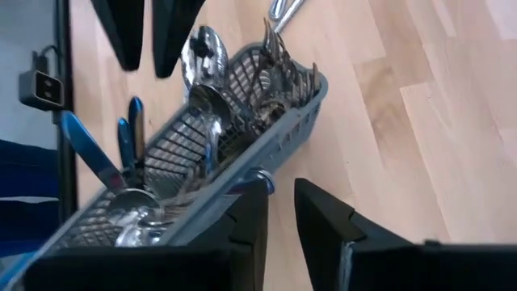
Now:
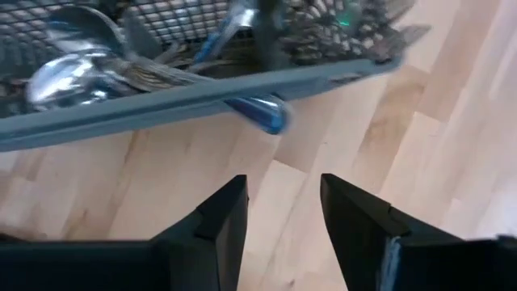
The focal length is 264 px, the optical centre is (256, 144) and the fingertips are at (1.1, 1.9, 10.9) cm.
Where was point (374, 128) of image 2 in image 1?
[377, 124]
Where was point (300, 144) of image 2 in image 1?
[330, 177]
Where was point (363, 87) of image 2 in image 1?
[343, 102]
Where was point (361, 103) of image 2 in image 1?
[351, 115]
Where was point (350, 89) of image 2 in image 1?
[335, 110]
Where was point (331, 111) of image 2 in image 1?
[334, 136]
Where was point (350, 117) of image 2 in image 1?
[351, 130]
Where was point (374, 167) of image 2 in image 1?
[403, 153]
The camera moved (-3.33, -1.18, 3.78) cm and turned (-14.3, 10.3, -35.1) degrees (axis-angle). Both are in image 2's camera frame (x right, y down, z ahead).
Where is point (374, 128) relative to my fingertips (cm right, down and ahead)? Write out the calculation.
In image 1: (377, 124)
Lens distortion: small
Without the rotation = (377, 124) rotated by (14.3, -10.3, 35.1) degrees = (337, 120)
Parallax in x = 337 − 374 = -37 px
Pixels from centre = 337 − 256 = 81 px
Depth = (focal length × move right − pixels from centre × move ahead) ÷ parallax = (264 × (-3.33) − 81 × 3.78) ÷ (-37) = (-879.12 − 306.18) ÷ (-37) = -1185.3 ÷ (-37) = 32.0 cm
Right of the camera ≈ 14.4 cm
Down from the camera ≈ -1.8 cm
From the fingertips = (right, down, depth) − fingertips = (14.4, -1.8, 32.0) − (1.1, 1.9, 10.9) = (13.3, -3.7, 21.1) cm
Between the fingers? no
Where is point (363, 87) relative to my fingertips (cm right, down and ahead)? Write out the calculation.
In image 1: (343, 102)
Lens distortion: small
Without the rotation = (343, 102) rotated by (14.3, -10.3, 35.1) degrees = (326, 84)
Parallax in x = 326 − 363 = -37 px
Pixels from centre = 326 − 256 = 70 px
Depth = (focal length × move right − pixels from centre × move ahead) ÷ parallax = (264 × (-3.33) − 70 × 3.78) ÷ (-37) = (-879.12 − 264.6) ÷ (-37) = -1143.72 ÷ (-37) = 30.9 cm
Right of the camera = (x − centre x) × depth ÷ focal length = (363 − 256) × 30.9 ÷ 264 = 12.5 cm
Down from the camera = (y − centre y) × depth ÷ focal length = (87 − 144) × 30.9 ÷ 264 = -6.7 cm
From the fingertips = (right, down, depth) − fingertips = (12.5, -6.7, 30.9) − (1.1, 1.9, 10.9) = (11.4, -8.6, 20.0) cm
Between the fingers? no
